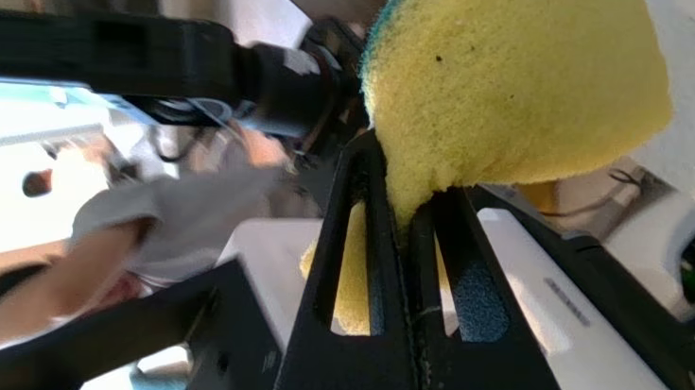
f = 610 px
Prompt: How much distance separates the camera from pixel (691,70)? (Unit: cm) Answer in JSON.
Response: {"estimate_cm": 28.7}

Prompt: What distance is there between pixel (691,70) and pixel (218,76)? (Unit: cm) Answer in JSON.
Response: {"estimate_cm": 34.9}

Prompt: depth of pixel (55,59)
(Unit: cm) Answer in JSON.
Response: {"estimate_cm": 45.1}

